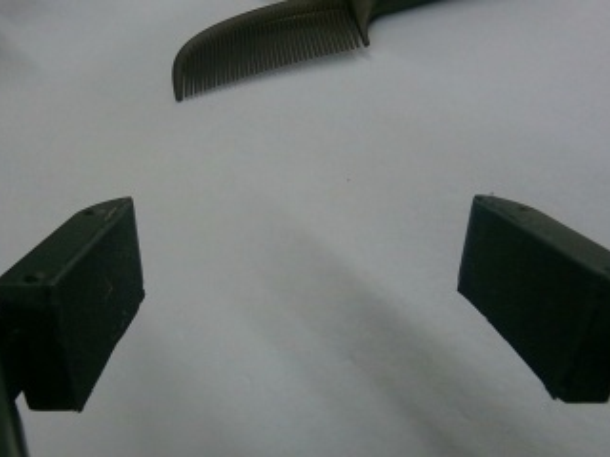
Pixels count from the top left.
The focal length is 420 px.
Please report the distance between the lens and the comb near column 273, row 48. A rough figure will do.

Around 22 cm.

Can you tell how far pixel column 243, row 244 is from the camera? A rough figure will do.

It's about 17 cm away.

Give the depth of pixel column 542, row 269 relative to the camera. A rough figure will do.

8 cm from the camera.

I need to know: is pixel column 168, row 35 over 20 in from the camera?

nope

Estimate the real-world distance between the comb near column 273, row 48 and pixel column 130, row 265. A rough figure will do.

Roughly 17 cm in a straight line.

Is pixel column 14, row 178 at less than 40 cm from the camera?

yep

